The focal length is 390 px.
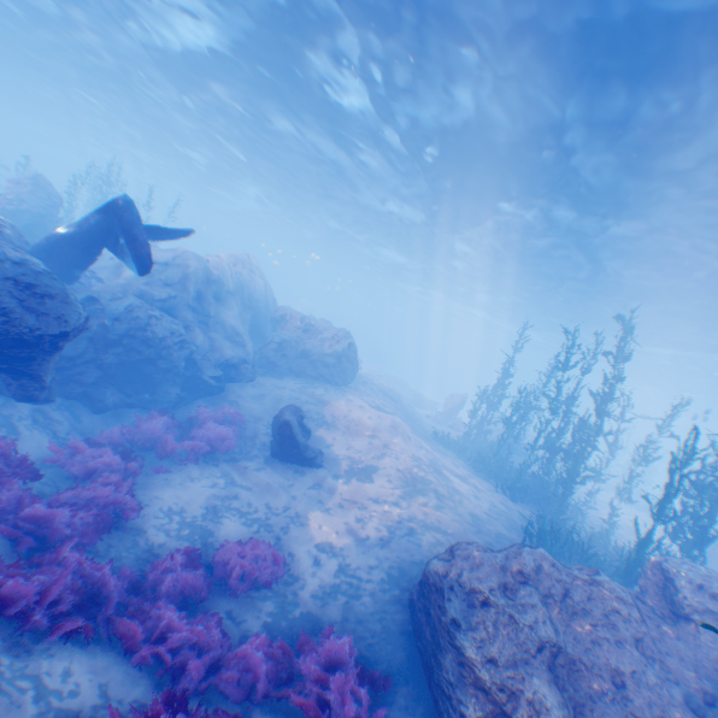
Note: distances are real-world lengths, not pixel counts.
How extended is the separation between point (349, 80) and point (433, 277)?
2652 centimetres

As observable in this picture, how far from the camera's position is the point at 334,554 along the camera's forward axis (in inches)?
349

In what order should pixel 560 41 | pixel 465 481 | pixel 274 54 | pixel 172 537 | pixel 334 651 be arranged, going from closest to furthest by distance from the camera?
pixel 334 651, pixel 172 537, pixel 560 41, pixel 465 481, pixel 274 54

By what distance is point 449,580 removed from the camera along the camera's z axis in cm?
662

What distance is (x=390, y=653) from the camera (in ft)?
22.1

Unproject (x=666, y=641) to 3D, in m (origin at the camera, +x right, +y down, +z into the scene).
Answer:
(5.45, 5.00, 6.62)

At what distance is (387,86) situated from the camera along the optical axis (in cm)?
1506

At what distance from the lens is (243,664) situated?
5732mm

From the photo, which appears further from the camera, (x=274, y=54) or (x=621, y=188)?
(x=274, y=54)

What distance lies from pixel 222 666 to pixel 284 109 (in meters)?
22.6

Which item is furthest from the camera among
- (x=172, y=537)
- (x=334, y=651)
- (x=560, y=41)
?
(x=560, y=41)

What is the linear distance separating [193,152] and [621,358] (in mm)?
35573

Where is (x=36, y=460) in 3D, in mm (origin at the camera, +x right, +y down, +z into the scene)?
(-7379, 2337, 8878)

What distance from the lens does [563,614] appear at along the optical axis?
21.2ft

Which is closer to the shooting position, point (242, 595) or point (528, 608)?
point (528, 608)

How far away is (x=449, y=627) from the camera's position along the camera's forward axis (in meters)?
6.01

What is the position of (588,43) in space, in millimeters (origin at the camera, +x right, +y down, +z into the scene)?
(5985, -8198, 10172)

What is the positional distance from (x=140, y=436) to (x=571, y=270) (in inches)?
980

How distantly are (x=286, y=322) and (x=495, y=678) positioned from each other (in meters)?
17.6

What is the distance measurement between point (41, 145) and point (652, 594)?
90465mm

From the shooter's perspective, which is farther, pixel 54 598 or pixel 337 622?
pixel 337 622

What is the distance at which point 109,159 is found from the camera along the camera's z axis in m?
52.5

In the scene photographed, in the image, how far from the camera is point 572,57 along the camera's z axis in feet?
35.1
